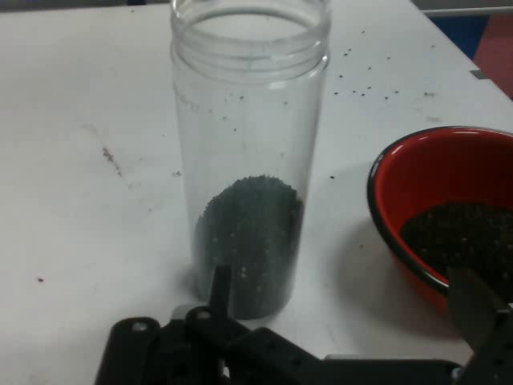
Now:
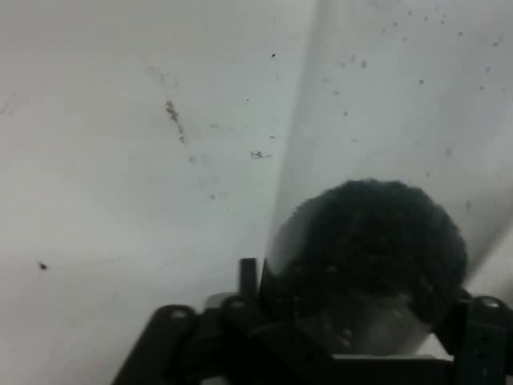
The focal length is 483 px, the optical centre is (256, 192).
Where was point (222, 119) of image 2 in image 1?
[146, 153]
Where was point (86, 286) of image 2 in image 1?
[73, 285]
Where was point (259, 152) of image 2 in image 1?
[178, 172]
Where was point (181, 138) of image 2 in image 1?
[118, 173]
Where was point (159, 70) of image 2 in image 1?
[91, 125]
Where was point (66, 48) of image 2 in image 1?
[14, 121]
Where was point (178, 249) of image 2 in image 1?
[131, 249]
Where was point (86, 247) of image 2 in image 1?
[66, 261]
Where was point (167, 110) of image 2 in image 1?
[104, 154]
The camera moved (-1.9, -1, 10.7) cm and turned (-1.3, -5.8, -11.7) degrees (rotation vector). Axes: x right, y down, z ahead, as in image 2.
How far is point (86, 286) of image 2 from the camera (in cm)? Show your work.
In image 1: (73, 285)
Lens distortion: small
Without the rotation = (73, 285) rotated by (1.3, 5.8, 11.7) degrees = (114, 238)
Parallax in y = 238 - 286 = -48 px
Pixels from centre = 238 - 192 = 46 px
Depth = (focal length × move down - pixels from centre × move ahead) / parallax = (483 × (-1) - 46 × 10.7) / (-48) = (-483 - 492.2) / (-48) = -975.2 / (-48) = 20.3 cm
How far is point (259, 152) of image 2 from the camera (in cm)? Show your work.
In image 1: (178, 172)
Lens distortion: small
Without the rotation = (178, 172) rotated by (1.3, 5.8, 11.7) degrees = (234, 151)
Parallax in x = 234 - 259 = -25 px
Pixels from centre = 234 - 256 = -22 px
Depth = (focal length × move right - pixels from centre × move ahead) / parallax = (483 × (-1.9) - (-22) × 10.7) / (-25) = (-917.7 - (-235.4)) / (-25) = -682.3 / (-25) = 27.3 cm
